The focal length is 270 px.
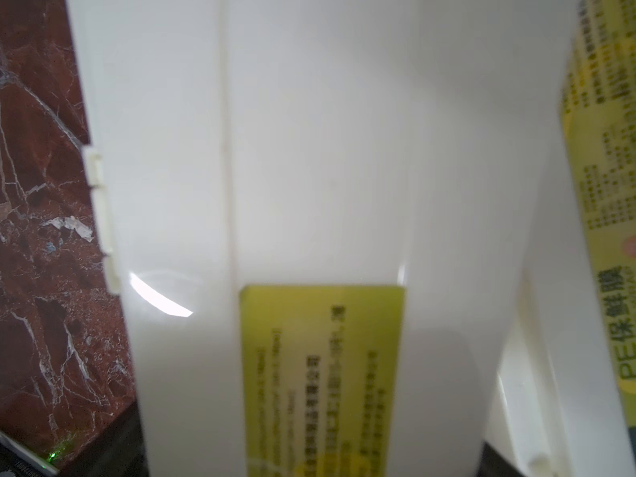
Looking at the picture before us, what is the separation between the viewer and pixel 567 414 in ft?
0.405

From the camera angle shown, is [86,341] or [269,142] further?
[86,341]

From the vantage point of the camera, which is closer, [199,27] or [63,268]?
[199,27]

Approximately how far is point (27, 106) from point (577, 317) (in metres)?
0.404

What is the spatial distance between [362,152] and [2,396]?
1.413ft

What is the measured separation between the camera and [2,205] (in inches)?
8.87

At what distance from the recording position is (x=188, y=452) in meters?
0.053

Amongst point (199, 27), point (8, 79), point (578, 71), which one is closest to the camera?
point (199, 27)

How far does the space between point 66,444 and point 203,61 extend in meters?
0.387

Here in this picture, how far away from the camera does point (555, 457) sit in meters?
0.129

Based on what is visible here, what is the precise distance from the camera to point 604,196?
114 millimetres

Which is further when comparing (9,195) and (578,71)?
(9,195)

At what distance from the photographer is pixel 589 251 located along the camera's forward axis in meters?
0.116

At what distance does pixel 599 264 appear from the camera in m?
0.116

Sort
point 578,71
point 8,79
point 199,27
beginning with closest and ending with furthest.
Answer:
point 199,27
point 578,71
point 8,79

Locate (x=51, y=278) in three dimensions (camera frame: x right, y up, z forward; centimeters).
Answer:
(-25.6, -3.6, 22.9)

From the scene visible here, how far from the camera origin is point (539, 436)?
131 millimetres

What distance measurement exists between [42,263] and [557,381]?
0.378m

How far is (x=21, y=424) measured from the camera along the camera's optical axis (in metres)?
0.248

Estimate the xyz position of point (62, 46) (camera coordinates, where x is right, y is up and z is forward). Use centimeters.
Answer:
(-22.1, 15.5, 20.9)

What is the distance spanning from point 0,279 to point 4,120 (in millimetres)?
145

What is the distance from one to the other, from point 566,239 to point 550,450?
3.43 inches

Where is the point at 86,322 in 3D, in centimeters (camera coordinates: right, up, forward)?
(-22.0, -7.5, 23.1)
